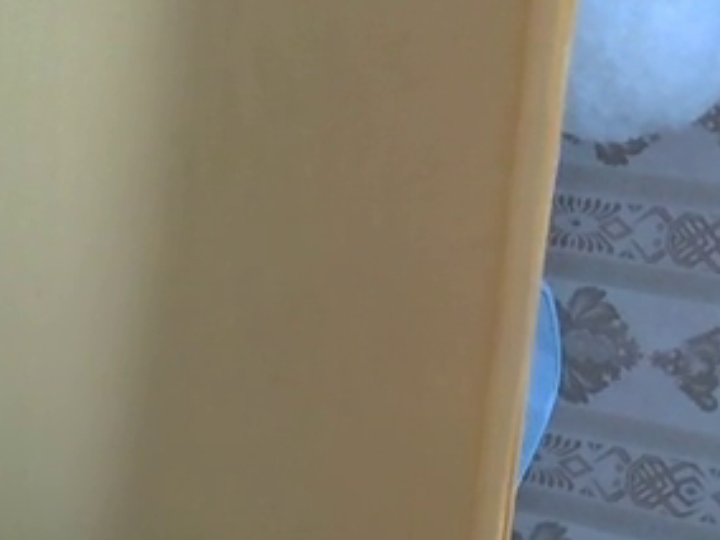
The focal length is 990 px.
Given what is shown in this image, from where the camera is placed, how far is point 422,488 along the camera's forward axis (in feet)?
0.337

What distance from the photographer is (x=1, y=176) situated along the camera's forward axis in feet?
0.390

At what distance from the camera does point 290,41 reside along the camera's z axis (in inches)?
4.01

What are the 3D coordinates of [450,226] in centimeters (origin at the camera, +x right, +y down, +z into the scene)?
(0.9, -0.4, 9.7)

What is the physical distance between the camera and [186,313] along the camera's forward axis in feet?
0.375

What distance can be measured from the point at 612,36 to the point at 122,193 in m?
0.251

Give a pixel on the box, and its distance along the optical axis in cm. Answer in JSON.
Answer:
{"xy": [97, 166], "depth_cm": 11.6}

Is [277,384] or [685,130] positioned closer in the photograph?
[277,384]

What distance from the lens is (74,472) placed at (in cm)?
12.3

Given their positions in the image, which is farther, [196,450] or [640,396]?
[640,396]

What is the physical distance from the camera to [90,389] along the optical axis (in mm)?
121

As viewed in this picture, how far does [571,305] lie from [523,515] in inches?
5.12

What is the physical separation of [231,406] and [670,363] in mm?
485

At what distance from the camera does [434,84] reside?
0.312 ft

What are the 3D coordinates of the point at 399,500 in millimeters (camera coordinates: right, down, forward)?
(4, 24, 104)

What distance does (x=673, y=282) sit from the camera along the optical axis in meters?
0.557

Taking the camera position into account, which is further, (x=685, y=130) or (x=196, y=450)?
(x=685, y=130)

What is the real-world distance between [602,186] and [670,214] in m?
0.043
